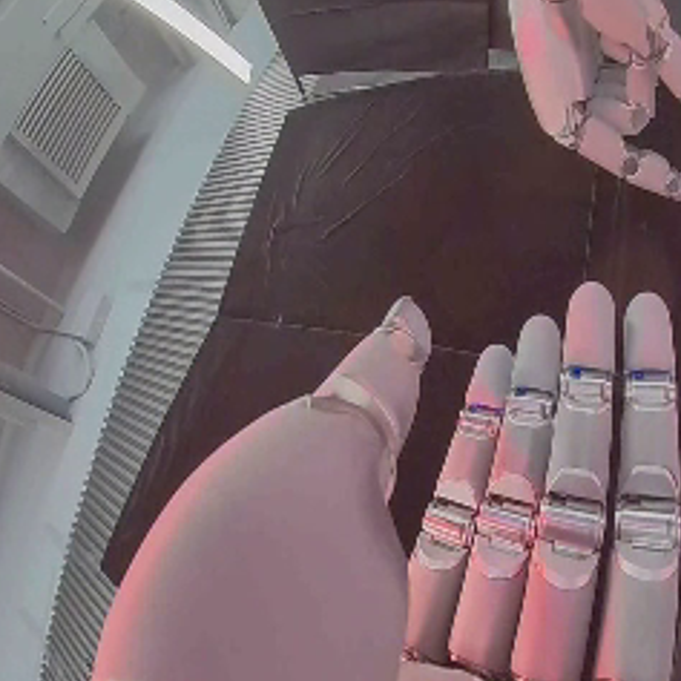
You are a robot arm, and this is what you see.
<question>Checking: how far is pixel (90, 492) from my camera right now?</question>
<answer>137.5 centimetres</answer>
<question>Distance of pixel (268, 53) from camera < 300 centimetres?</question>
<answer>Yes</answer>
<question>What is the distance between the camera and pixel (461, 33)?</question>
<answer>108.2 centimetres</answer>
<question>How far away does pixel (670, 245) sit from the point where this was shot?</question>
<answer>64.5 centimetres</answer>
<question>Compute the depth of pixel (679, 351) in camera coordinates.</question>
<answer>57.7 centimetres</answer>
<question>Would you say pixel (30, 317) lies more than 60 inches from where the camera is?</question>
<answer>Yes</answer>
